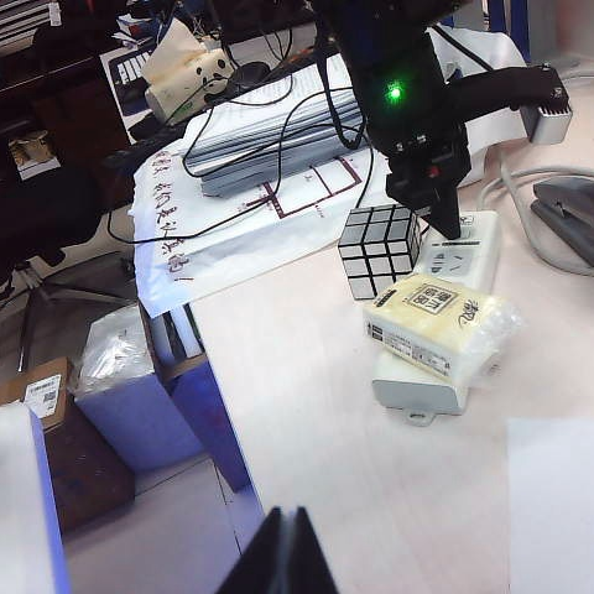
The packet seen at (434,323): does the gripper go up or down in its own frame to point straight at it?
down
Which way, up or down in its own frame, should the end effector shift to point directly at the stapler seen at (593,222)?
down
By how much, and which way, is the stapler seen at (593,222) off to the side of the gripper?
right: 19.3 centimeters
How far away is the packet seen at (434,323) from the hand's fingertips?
25.0 centimeters
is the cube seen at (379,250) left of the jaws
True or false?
false
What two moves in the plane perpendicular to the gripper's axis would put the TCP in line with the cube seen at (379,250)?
right: 3.3 centimeters, down: 12.0 centimeters
